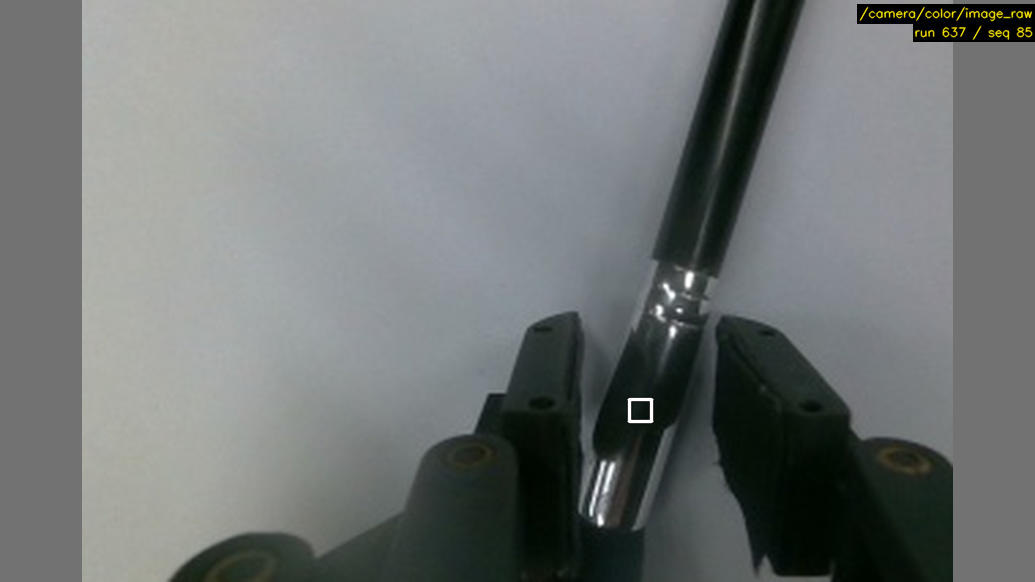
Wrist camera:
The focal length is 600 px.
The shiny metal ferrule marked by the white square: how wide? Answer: About 0.4 inches across.
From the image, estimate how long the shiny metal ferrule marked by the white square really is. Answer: close to 1.6 inches
